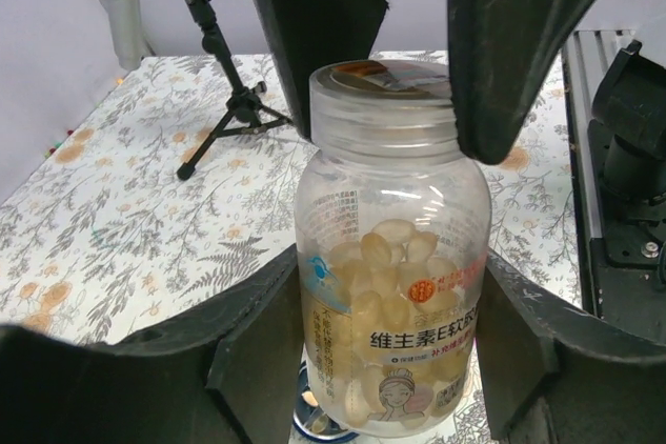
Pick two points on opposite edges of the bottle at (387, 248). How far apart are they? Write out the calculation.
True span ≈ 4.5 cm
Edges: (298, 248), (487, 248)
Span in pixels = 487 - 298 = 189 px
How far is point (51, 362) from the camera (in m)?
0.040
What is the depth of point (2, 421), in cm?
3.6
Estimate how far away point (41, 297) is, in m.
0.472
